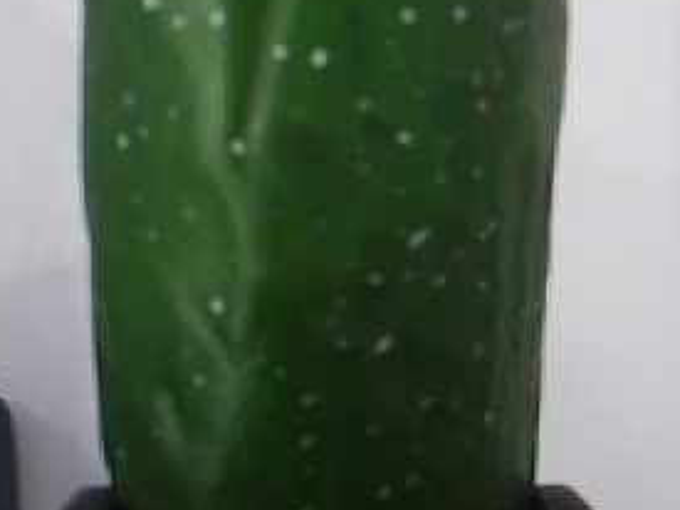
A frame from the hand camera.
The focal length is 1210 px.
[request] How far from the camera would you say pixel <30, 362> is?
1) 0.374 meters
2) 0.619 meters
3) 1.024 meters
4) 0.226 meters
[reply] 1
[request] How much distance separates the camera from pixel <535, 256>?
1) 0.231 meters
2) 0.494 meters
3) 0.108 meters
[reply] 3
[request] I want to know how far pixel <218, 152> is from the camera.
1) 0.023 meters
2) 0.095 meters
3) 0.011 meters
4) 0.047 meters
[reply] 2
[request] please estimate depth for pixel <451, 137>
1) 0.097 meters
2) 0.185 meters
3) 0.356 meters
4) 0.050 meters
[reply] 1
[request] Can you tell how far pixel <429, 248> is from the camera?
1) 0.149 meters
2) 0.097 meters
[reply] 2
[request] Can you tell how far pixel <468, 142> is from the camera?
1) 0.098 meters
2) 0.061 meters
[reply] 1
